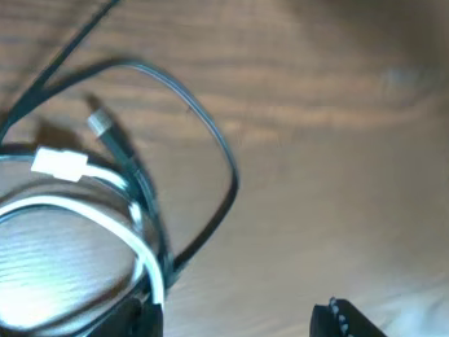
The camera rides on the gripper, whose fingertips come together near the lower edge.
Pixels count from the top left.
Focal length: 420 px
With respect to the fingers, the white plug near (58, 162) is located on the left.
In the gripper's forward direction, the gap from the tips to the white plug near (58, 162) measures 14 cm.
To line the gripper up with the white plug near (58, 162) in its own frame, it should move 10 cm left and 2 cm down.
